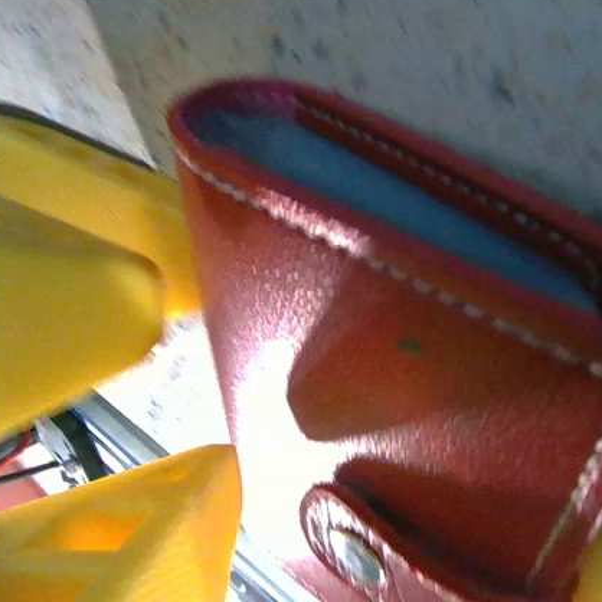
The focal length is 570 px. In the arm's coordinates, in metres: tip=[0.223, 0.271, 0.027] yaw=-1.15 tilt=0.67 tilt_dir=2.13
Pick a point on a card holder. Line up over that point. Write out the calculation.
Card holder: pixel (447, 399)
Spot straight below the gripper: (384, 471)
Error right in the picture ≈ 0.014 m
Error up in the picture ≈ 0.029 m
Picture right, in the arm's axes = (cos(yaw), sin(yaw)) = (cos(-1.15), sin(-1.15)) = (0.408, -0.913)
Picture up, in the arm's axes = (-sin(yaw), cos(yaw)) = (0.913, 0.408)
Move = error right · picture right + error up · picture up = 0.014 · (0.408, -0.913) + 0.029 · (0.913, 0.408) = (0.032, -0.001) m
New position = tip + move = (0.223, 0.271) + (0.032, -0.001) = (0.255, 0.270) m
Length of the move = √(0.032² + (-0.001)²) = 0.032 m
Lined up before moving (within 0.02 m)? 0.032 ≥ 0.02, so no
